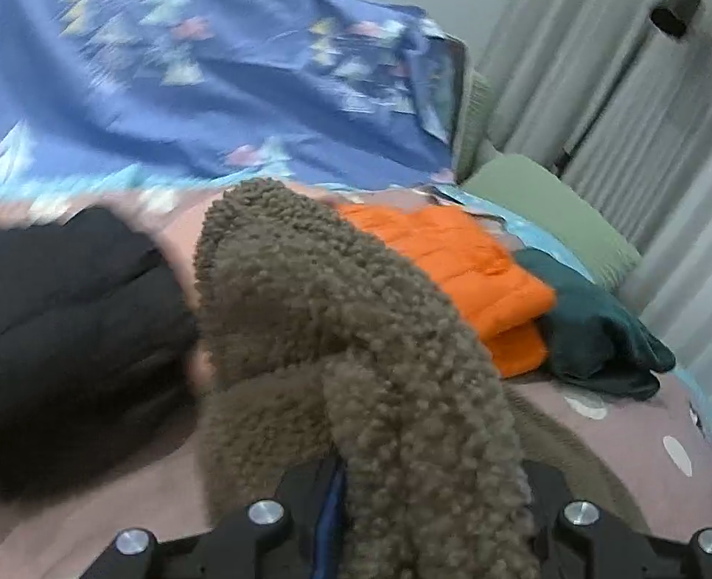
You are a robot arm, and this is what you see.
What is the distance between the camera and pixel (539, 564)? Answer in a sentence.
The distance from the camera to pixel (539, 564) is 65 millimeters.

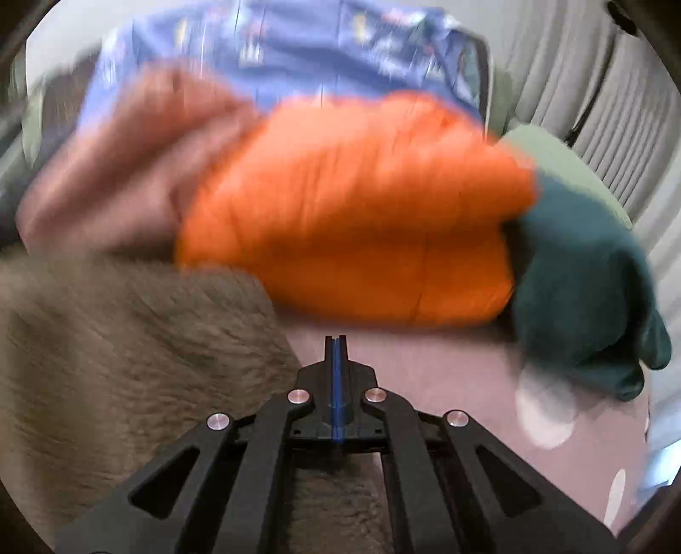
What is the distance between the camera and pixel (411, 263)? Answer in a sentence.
The distance from the camera to pixel (411, 263) is 140 millimeters.

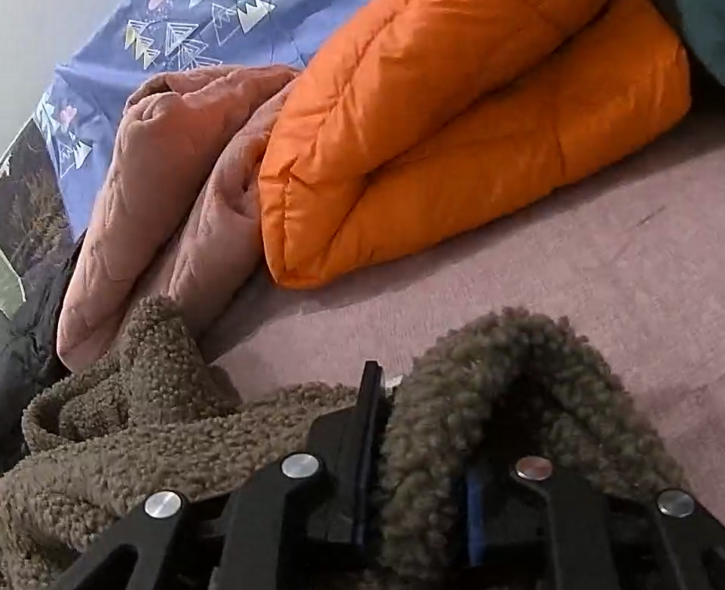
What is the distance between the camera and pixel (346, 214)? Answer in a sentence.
The distance from the camera to pixel (346, 214) is 195 millimeters.

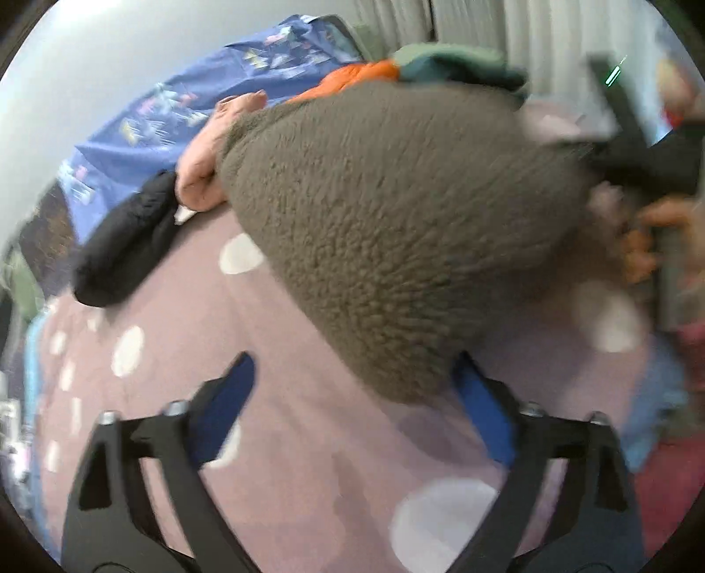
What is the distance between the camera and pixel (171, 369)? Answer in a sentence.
The distance from the camera to pixel (171, 369) is 208 millimeters.

